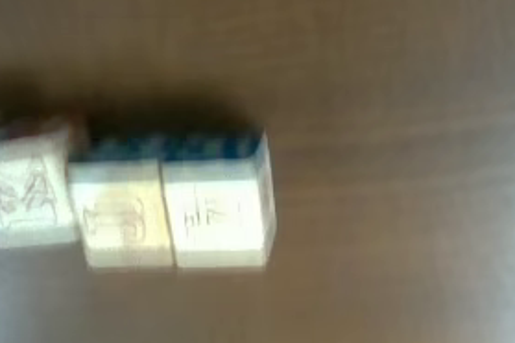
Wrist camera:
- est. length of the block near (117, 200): 4 cm
